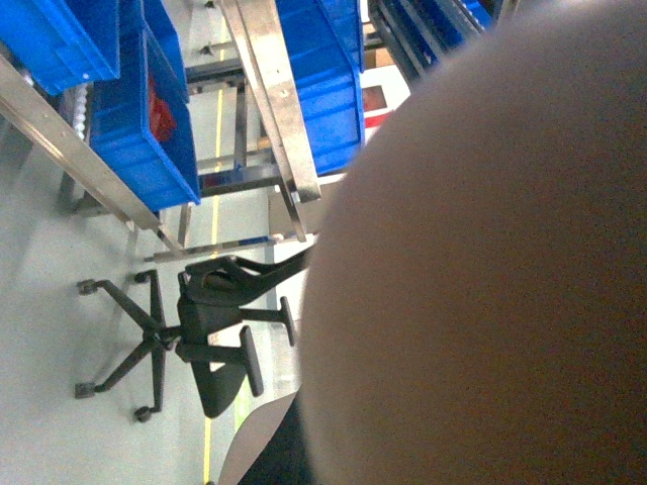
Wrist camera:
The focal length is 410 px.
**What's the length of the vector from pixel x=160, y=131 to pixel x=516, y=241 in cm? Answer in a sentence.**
I get 132.8 cm.

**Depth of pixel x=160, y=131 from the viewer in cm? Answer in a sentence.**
It's roughly 121.9 cm from the lens.

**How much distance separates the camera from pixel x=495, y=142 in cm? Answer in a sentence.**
That's 5.9 cm.

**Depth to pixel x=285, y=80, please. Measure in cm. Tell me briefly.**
84.9 cm or so.

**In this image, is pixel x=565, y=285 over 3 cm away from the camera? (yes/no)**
Yes.

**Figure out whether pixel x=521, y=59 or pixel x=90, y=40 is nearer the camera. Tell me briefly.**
Looks like pixel x=521, y=59.

